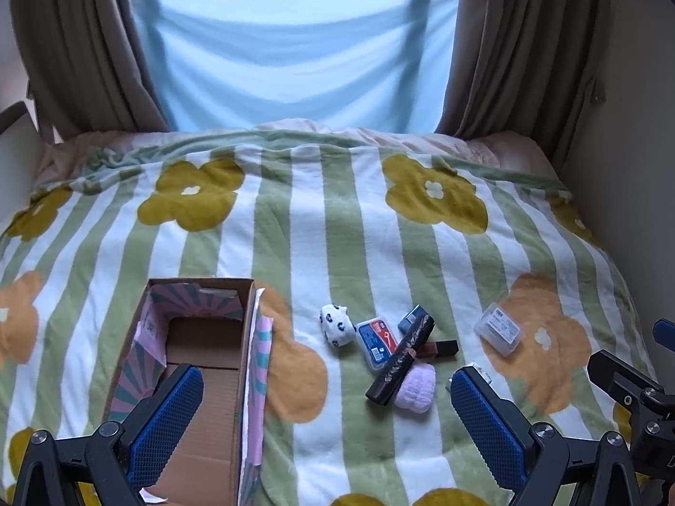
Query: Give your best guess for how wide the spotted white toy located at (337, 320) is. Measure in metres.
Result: 0.044 metres.
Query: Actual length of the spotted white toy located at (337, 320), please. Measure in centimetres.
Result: 6.8 centimetres.
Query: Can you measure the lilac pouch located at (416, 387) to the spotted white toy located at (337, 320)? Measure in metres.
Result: 0.149 metres.
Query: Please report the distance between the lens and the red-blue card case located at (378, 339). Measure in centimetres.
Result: 42.5 centimetres.
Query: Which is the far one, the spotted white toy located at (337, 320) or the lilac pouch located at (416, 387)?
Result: The spotted white toy.
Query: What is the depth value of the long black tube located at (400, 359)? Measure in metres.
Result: 0.383 metres.
